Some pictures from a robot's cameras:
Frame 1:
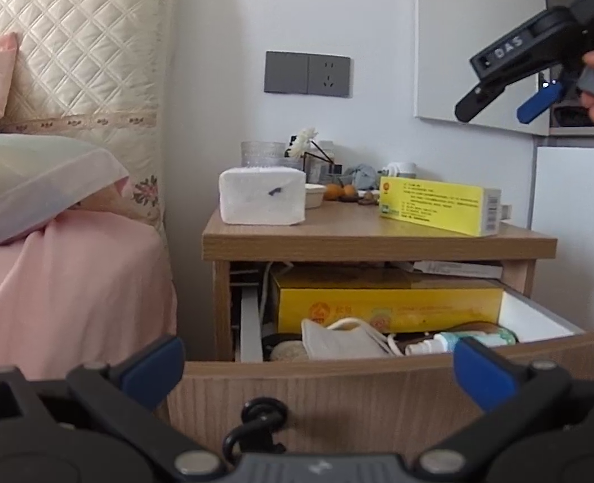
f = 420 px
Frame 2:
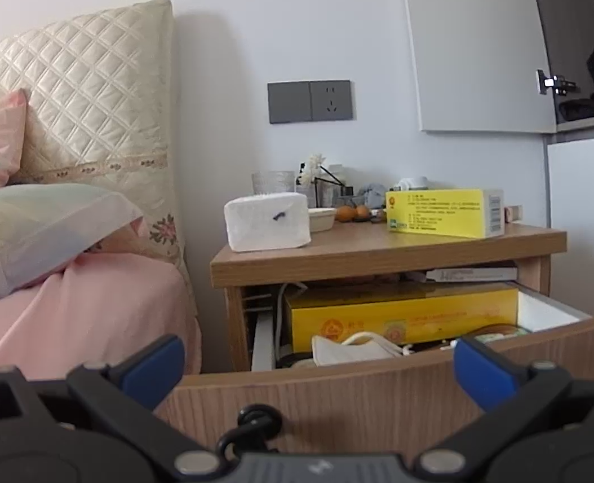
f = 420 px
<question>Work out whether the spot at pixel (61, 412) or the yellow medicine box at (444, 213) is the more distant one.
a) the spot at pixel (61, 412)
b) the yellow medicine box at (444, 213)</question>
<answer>b)</answer>
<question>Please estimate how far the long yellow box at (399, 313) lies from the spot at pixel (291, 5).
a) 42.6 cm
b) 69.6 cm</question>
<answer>b)</answer>
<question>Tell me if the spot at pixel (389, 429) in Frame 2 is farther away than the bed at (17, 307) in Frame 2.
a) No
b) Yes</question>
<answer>a)</answer>
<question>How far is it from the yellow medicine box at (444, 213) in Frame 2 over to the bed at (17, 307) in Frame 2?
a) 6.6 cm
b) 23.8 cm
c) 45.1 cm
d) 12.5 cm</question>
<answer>c)</answer>
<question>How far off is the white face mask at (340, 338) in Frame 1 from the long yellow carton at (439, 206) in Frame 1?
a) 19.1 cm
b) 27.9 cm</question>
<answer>a)</answer>
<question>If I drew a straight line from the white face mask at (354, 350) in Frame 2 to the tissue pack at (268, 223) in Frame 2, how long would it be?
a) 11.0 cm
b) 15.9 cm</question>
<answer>b)</answer>
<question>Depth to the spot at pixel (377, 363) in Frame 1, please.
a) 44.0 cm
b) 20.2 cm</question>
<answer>b)</answer>
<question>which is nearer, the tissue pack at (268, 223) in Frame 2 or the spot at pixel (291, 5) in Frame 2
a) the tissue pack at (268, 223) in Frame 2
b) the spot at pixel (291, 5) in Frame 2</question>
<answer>a)</answer>
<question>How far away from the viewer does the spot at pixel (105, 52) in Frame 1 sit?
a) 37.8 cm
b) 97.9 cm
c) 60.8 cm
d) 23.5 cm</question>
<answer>c)</answer>
